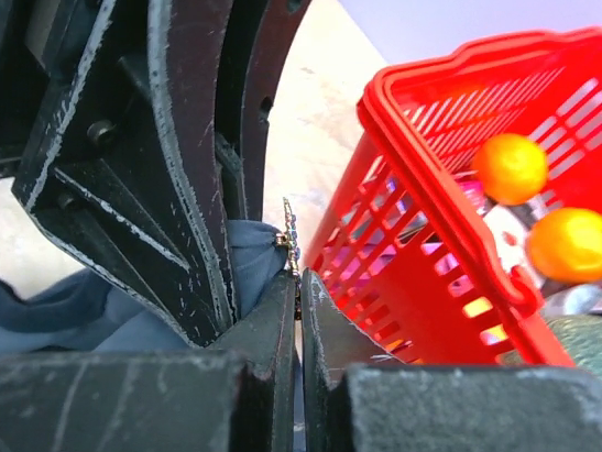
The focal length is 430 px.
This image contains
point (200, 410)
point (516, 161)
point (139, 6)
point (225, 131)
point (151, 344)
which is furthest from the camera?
point (516, 161)

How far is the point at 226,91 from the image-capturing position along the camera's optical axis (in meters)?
0.121

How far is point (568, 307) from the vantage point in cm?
38.5

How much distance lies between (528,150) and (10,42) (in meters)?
0.448

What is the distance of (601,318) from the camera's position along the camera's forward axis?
309 mm

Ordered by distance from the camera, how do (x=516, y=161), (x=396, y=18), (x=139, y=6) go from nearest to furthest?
(x=139, y=6), (x=516, y=161), (x=396, y=18)

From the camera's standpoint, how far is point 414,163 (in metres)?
0.239

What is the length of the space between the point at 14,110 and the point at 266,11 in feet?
0.239

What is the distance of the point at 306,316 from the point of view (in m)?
0.104

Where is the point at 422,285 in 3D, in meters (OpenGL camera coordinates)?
(0.081, -0.040, -0.290)

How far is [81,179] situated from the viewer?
12.2cm

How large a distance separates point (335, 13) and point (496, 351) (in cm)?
59.7

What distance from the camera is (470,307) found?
0.267 metres

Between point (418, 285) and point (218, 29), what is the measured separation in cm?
23.3

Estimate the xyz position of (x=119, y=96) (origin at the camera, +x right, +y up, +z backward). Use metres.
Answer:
(-0.047, 0.034, -0.113)

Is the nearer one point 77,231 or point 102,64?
point 102,64

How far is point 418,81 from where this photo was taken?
275 mm

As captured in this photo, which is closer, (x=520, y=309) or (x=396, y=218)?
(x=520, y=309)

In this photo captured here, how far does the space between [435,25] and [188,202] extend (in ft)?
1.875

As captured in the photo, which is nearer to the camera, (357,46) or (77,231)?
(77,231)

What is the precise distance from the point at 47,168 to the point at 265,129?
63 mm

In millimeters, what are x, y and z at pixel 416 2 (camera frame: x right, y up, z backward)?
(157, 304, -586)

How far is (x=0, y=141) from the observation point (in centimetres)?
12.0
